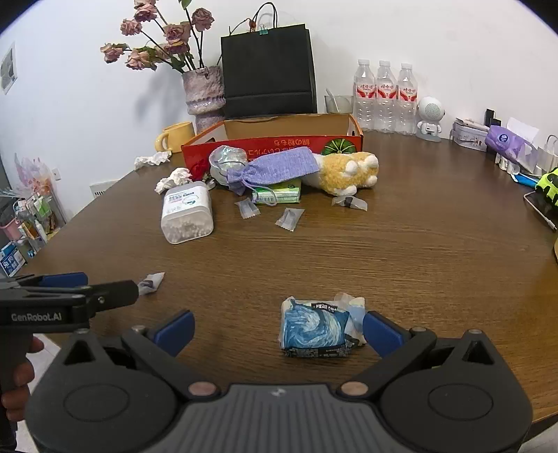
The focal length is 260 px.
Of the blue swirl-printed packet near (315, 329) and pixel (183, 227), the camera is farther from pixel (183, 227).
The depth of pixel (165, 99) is 80.0 cm.
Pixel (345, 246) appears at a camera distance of 27.4 cm.
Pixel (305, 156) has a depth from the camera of 35.4 cm.
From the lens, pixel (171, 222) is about 29.1 cm away.
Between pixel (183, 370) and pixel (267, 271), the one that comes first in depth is pixel (183, 370).
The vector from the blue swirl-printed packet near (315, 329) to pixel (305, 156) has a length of 26.7 cm.
